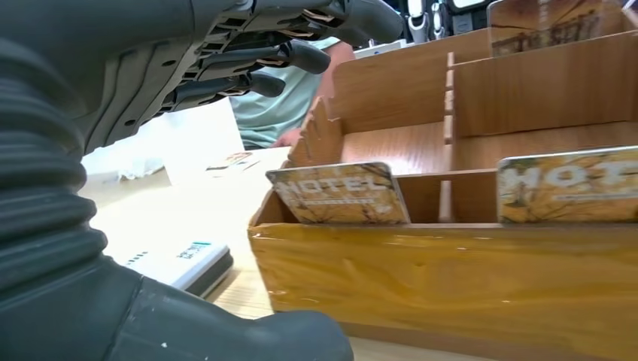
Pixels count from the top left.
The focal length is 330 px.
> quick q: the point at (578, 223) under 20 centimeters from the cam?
yes
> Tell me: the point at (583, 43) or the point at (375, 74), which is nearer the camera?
the point at (583, 43)
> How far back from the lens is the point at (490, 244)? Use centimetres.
11.9 centimeters
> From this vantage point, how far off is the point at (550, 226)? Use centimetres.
11.0 centimeters
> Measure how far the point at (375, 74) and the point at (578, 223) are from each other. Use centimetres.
18.2 centimeters
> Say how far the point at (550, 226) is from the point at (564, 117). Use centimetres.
12.7 centimeters
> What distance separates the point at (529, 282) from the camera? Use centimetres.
11.9 centimeters
